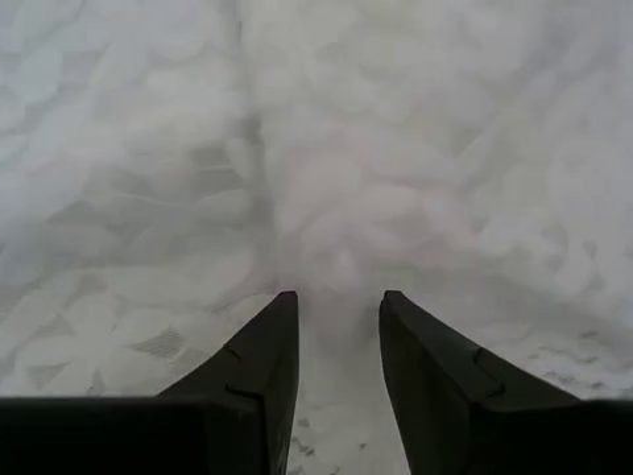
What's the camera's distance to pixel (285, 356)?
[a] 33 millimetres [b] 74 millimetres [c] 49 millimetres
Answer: b
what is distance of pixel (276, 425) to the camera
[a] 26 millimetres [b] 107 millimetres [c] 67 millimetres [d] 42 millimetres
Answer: c
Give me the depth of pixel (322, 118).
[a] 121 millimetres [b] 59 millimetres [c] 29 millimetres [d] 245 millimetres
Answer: a
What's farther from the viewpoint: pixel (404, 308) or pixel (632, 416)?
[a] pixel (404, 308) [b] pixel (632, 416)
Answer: a
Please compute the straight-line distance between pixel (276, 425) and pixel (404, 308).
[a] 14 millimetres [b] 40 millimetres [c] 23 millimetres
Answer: b
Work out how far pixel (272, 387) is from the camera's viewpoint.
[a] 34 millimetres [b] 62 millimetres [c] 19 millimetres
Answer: b
